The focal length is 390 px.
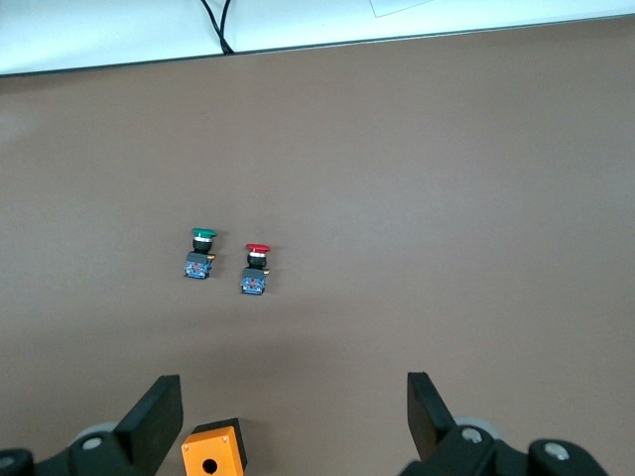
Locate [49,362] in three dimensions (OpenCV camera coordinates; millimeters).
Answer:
(-446, 203, 626)

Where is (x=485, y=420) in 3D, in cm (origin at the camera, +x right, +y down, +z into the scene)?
(26.5, 29.0, 60.9)

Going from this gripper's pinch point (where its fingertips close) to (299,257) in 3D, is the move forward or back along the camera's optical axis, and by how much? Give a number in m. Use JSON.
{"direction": "forward", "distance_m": 0.460}

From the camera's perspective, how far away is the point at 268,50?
2.087 feet

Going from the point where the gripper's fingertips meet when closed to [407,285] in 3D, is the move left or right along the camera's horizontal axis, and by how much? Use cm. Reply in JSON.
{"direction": "right", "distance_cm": 15.2}

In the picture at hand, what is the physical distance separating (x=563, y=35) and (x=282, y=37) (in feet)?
1.51

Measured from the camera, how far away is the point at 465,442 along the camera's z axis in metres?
0.10

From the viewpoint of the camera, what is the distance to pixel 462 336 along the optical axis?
2.013ft

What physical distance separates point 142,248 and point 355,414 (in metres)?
0.44

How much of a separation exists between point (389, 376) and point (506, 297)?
22.7 cm

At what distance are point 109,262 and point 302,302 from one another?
32.5 centimetres

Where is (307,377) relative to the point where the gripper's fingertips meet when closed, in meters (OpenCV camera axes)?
(-0.010, 0.162, 0.454)

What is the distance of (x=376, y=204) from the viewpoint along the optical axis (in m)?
0.62

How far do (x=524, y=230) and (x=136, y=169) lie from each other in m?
0.64

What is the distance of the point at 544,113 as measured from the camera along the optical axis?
0.62 m

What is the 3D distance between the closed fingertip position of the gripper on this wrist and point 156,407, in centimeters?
5.7

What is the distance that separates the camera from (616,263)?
610mm

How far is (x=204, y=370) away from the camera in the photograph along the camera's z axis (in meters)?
0.62

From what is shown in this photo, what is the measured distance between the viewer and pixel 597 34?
24.41 inches

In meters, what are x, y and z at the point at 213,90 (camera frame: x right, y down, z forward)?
(-0.175, -0.247, 0.633)

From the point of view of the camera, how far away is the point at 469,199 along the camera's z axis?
61.9 centimetres

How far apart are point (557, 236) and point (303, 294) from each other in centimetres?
41.9
